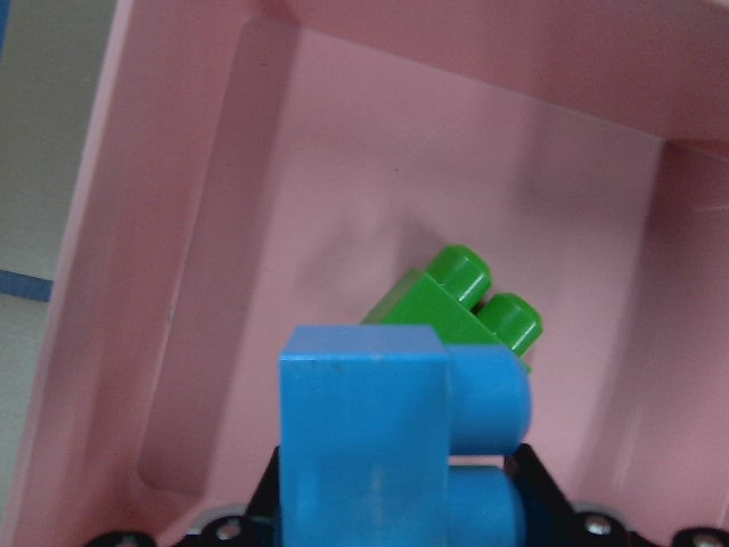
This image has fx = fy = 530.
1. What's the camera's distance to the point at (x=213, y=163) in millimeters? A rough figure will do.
226
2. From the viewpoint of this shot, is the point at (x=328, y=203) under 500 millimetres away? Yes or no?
Yes
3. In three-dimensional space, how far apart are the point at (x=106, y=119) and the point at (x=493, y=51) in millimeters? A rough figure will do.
141
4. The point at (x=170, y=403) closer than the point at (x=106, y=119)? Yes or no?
No
